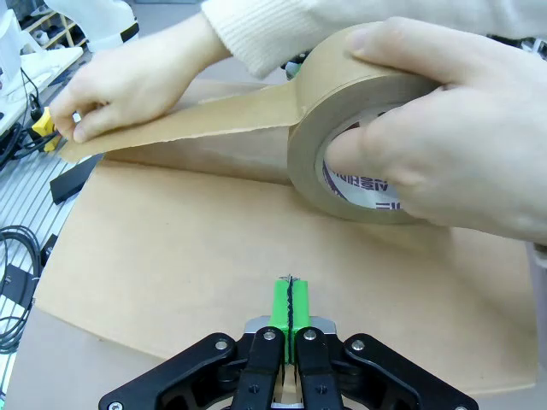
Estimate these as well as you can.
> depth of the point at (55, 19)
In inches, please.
73.9 inches
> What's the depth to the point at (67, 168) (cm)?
54.5 centimetres
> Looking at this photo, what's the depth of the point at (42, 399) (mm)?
194 millimetres
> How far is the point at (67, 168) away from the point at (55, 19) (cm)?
261.3 centimetres
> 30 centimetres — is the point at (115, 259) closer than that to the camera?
yes
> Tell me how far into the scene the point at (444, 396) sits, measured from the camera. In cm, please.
6.8 centimetres
